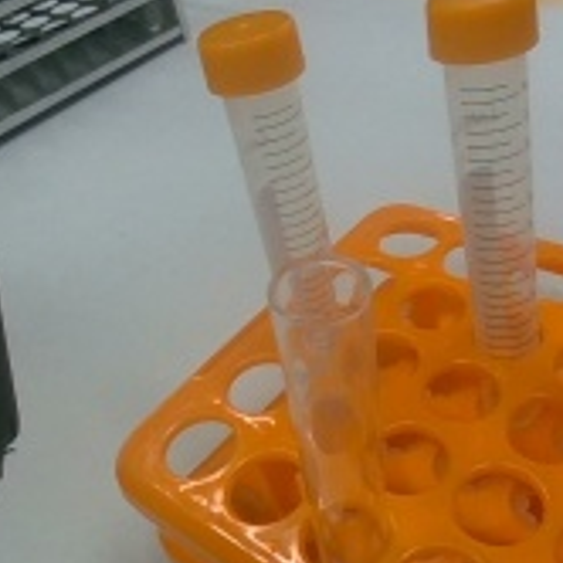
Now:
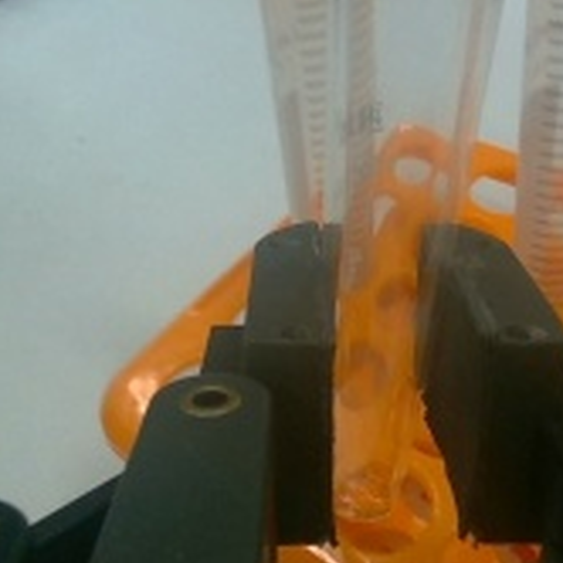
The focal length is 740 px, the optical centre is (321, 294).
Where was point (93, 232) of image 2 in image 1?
[129, 315]
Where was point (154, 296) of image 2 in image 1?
[180, 370]
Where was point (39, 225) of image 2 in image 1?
[82, 311]
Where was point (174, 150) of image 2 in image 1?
[203, 239]
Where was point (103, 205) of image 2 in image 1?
[139, 291]
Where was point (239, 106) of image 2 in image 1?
hidden
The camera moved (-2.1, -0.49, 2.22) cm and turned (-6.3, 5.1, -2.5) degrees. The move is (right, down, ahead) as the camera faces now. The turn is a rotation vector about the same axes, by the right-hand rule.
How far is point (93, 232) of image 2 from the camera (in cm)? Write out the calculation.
Match in image 1: (129, 315)
Lens distortion: small
With the camera's turn undone = (129, 315) rotated by (6.3, -5.1, 2.5) degrees = (57, 223)
Parallax in x = 57 - 93 = -36 px
Pixels from centre = 57 - 321 = -264 px
Depth = (focal length * move right - pixels from centre * move ahead) / parallax = (740 * (-2.1) - (-264) * 2.22) / (-36) = (-1554 - (-586.08)) / (-36) = -967.92 / (-36) = 26.9 cm
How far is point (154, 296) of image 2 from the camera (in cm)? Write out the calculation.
Match in image 1: (180, 370)
Lens distortion: small
With the camera's turn undone = (180, 370) rotated by (6.3, -5.1, 2.5) degrees = (110, 281)
Parallax in x = 110 - 154 = -44 px
Pixels from centre = 110 - 321 = -211 px
Depth = (focal length * move right - pixels from centre * move ahead) / parallax = (740 * (-2.1) - (-211) * 2.22) / (-44) = (-1554 - (-468.42)) / (-44) = -1085.58 / (-44) = 24.7 cm
